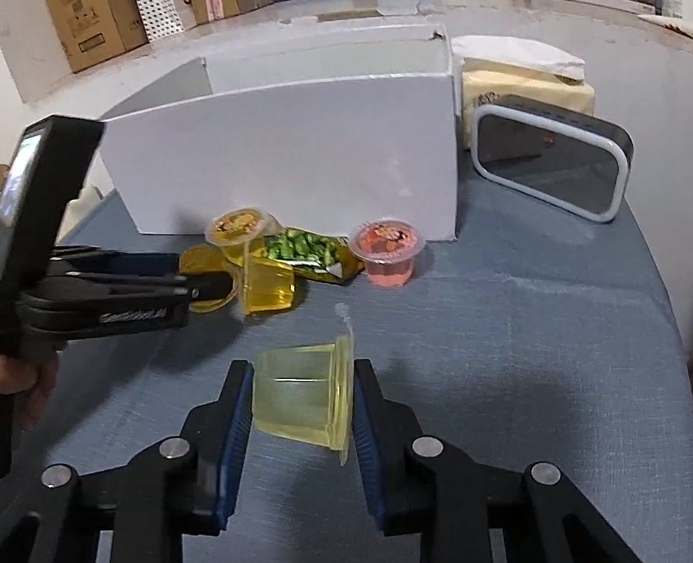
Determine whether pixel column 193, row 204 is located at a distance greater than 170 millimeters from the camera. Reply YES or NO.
YES
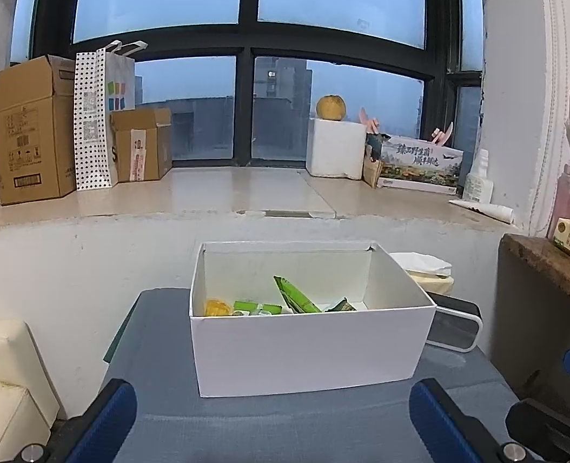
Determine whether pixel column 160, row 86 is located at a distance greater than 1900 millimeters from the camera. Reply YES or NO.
NO
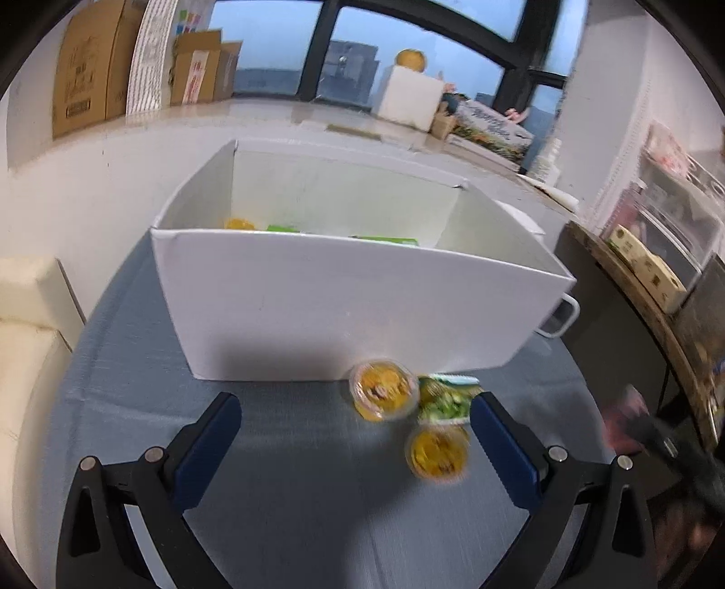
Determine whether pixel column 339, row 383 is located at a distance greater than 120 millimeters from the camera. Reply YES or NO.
YES
